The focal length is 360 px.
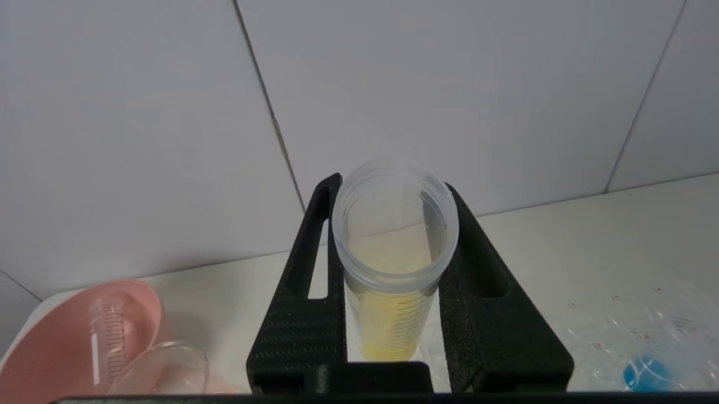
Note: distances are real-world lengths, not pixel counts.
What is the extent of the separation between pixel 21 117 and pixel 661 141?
69.2 centimetres

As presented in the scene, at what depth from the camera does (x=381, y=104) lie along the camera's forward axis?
0.367 meters

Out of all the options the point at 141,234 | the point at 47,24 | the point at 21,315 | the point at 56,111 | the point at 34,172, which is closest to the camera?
the point at 47,24

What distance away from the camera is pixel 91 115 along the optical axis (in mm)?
342

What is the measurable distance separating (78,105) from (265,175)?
0.606 ft

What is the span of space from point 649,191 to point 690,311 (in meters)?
0.179

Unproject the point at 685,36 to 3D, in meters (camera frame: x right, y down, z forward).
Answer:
(0.322, -0.159, 0.351)

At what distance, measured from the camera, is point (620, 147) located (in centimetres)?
43.6

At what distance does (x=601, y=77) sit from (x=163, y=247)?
1.796ft

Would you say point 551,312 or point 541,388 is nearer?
point 541,388

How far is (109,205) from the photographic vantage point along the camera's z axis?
415 mm

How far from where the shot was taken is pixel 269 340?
0.227 ft

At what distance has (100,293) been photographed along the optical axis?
40.5 centimetres

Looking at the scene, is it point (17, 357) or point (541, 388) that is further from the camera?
point (17, 357)

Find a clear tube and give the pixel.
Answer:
[109,337]

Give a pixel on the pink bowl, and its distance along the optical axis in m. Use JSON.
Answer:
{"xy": [50, 348], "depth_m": 0.381}

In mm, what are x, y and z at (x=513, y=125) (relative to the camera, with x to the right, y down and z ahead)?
(174, -81, 399)

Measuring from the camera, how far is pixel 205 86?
1.104 feet

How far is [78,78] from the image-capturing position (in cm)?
31.9
